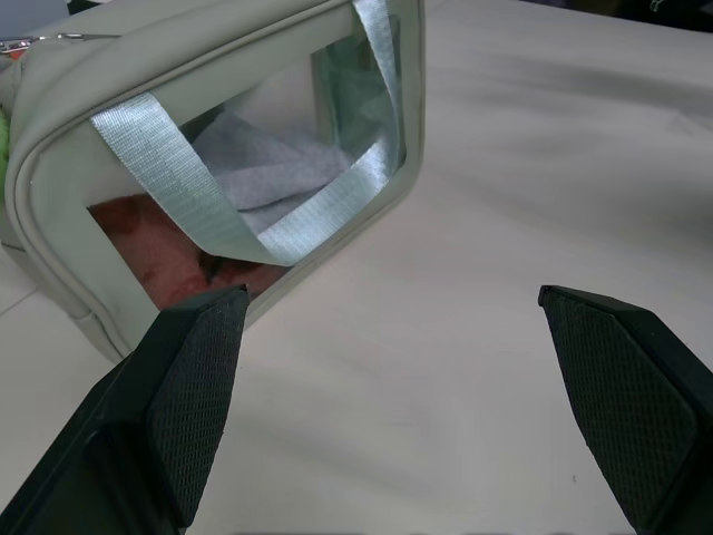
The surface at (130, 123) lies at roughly 16 centimetres from the camera.
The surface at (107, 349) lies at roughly 21 centimetres from the camera.
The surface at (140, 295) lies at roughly 20 centimetres from the camera.
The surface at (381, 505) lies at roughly 19 centimetres from the camera.
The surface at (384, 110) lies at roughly 27 centimetres from the camera.
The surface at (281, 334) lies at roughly 26 centimetres from the camera.
